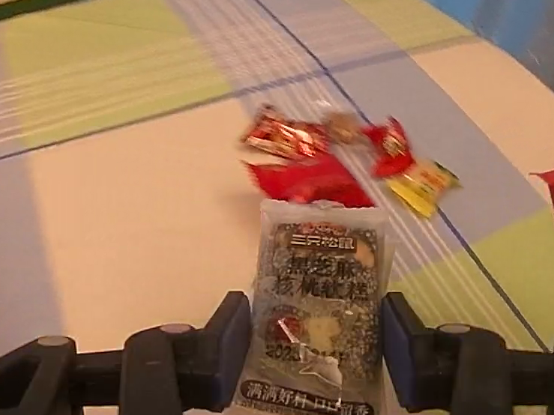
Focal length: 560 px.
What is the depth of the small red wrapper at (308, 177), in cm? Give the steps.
True size ≈ 5.7 cm
Opposite edges: (250, 173), (357, 182)
Size in pixels = √((357 − 250)² + (182 − 173)²) = 107 px
Distance from the camera = focal length × true size / size in pixels = 560 × 5.7 / 107 = 29.8 cm
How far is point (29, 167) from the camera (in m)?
0.309
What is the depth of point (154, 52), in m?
0.402
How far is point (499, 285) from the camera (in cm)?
29.4
